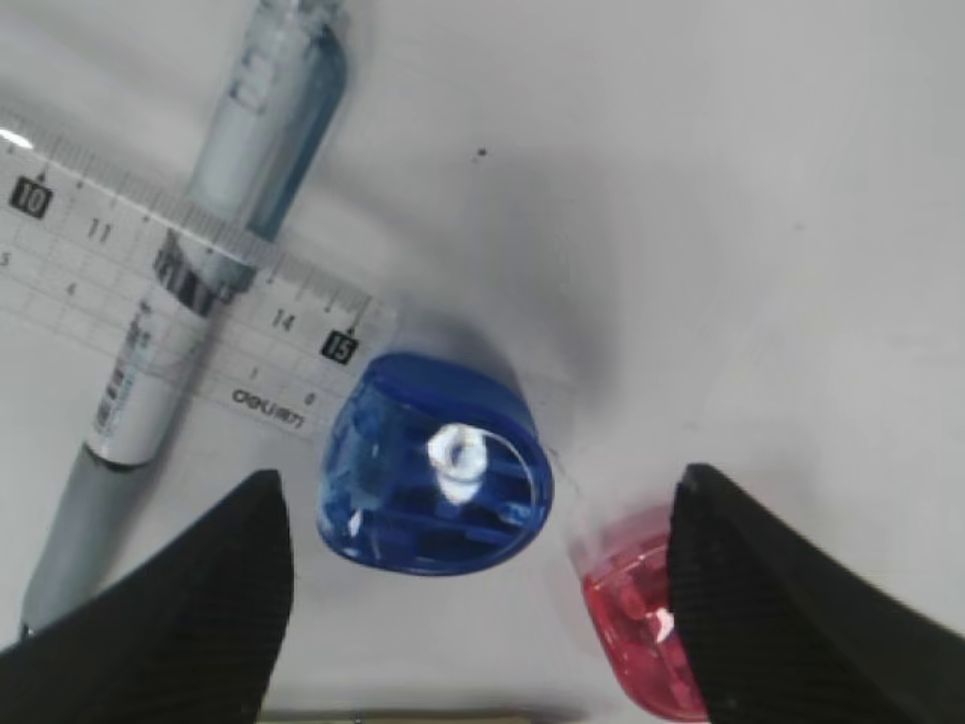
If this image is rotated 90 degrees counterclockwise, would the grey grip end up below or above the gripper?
below
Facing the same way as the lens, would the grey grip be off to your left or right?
left
